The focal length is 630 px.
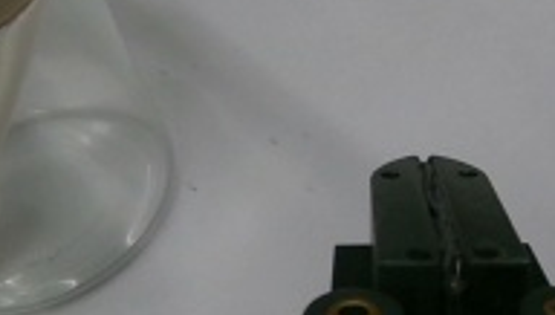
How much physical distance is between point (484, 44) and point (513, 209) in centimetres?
6.7

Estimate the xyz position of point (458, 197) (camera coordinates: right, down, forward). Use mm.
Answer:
(26, 6, 88)

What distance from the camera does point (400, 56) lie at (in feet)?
0.677

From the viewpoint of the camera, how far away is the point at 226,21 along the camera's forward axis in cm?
23.3

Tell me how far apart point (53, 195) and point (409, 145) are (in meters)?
0.105

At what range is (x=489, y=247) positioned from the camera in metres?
0.075

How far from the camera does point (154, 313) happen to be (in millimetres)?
164

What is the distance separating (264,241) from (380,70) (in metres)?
0.071

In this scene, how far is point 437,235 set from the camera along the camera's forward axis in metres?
0.082

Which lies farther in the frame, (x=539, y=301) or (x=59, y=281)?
(x=59, y=281)

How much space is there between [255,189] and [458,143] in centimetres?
6.0

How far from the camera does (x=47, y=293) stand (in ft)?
0.570

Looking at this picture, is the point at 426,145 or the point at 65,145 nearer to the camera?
the point at 426,145

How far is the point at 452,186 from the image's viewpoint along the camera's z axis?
9.2 cm

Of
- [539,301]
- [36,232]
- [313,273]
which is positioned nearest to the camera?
[539,301]

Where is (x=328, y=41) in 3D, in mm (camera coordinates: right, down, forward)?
(18, -40, 217)

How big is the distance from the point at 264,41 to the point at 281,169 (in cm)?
5.8

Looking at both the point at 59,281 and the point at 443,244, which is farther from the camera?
the point at 59,281

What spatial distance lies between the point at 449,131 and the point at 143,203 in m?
0.092

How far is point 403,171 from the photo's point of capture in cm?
10.5

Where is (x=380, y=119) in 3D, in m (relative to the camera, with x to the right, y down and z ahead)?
(0.032, -0.012, 0.191)

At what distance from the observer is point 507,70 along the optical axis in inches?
7.65

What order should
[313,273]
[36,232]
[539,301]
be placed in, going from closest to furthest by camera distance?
1. [539,301]
2. [313,273]
3. [36,232]
